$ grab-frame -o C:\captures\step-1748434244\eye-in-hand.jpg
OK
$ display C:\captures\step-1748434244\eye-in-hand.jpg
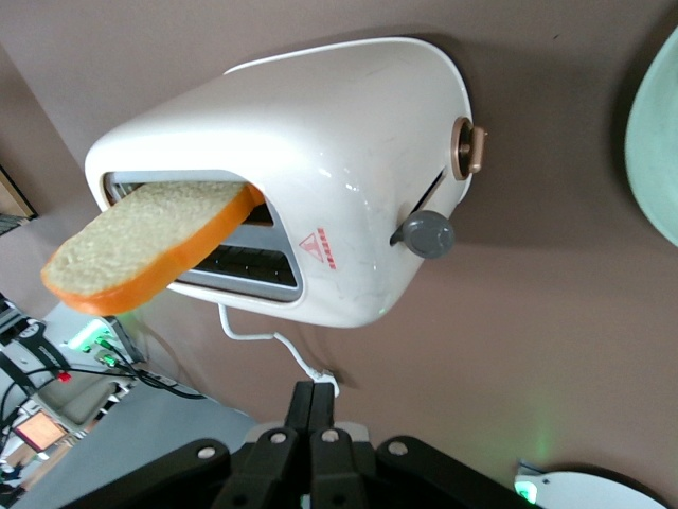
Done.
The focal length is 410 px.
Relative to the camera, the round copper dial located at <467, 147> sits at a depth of 26 centimetres.
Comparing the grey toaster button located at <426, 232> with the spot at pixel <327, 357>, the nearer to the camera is the grey toaster button located at <426, 232>.
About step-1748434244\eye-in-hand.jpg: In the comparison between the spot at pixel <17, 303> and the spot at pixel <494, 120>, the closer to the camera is the spot at pixel <494, 120>.
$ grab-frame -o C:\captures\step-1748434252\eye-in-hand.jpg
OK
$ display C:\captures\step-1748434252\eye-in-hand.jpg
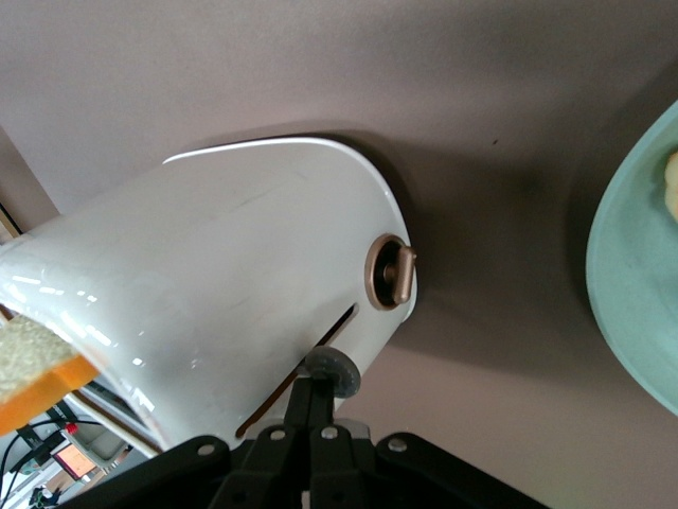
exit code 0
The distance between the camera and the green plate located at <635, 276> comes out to 17 centimetres.
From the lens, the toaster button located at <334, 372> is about 15 centimetres away.
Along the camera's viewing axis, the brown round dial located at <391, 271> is 21 centimetres out.
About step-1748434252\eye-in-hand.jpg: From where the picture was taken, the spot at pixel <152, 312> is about 14 centimetres away.
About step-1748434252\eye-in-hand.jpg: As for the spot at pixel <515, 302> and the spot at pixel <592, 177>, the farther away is the spot at pixel <515, 302>.
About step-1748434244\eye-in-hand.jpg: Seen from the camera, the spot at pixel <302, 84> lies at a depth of 22 centimetres.
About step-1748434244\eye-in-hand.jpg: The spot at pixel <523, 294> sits 35 centimetres from the camera.
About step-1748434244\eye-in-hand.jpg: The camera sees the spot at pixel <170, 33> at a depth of 37 centimetres.
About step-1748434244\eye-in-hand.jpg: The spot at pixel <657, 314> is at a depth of 31 centimetres.
